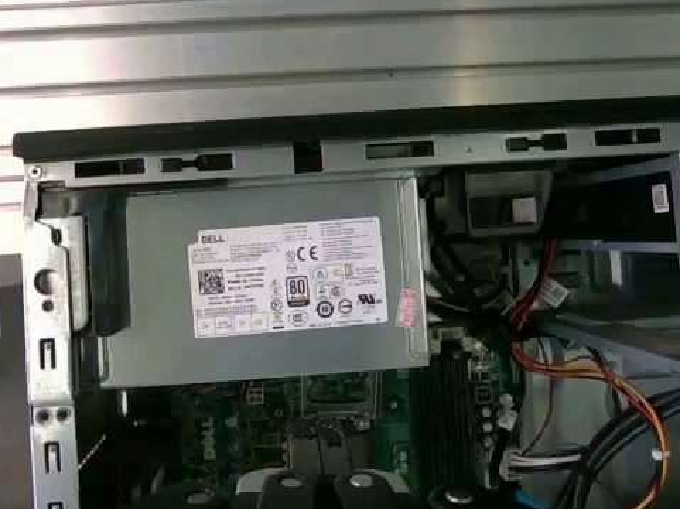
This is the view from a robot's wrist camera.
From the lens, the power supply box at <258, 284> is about 22 cm away.
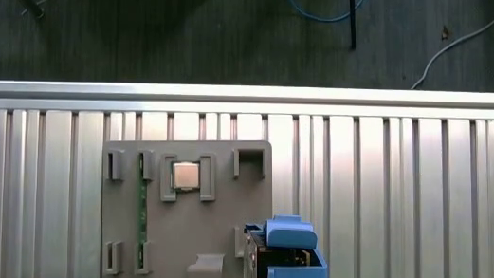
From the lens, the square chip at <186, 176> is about 45 cm away.
